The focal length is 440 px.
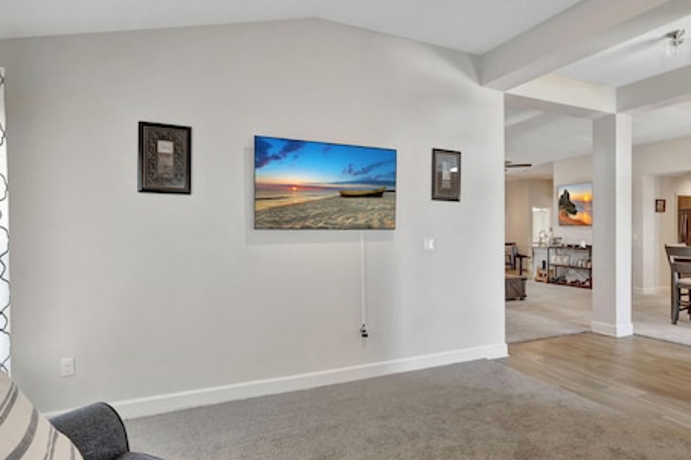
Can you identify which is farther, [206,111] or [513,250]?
[513,250]

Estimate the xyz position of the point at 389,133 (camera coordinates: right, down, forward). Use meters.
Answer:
(0.37, -0.80, 3.68)

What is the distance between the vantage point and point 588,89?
4829 mm

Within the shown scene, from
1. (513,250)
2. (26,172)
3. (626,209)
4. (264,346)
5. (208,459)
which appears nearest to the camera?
(208,459)

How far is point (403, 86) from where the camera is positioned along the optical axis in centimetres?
375

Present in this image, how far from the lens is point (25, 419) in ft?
3.61

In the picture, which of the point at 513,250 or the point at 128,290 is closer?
the point at 128,290

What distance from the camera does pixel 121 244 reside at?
288cm

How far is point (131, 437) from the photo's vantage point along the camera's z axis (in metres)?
2.54

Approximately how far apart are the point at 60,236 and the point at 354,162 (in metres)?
2.03

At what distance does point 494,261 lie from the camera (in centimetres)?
414

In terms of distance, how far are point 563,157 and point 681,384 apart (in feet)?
23.5

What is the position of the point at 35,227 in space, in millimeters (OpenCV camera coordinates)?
(-1843, -10, 2716)

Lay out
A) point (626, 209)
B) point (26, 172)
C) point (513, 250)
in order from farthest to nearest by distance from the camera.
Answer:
point (513, 250)
point (626, 209)
point (26, 172)

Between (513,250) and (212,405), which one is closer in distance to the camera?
(212,405)

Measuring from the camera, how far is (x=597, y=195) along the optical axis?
17.2ft

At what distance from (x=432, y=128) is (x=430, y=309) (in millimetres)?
1586

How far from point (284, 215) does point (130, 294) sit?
114 centimetres

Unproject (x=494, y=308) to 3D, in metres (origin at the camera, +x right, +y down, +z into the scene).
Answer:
(1.43, 0.75, 4.13)

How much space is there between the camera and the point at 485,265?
4.10 metres

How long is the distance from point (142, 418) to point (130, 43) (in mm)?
2400

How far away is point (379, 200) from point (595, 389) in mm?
2187

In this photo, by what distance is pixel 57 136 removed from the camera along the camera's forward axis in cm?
276
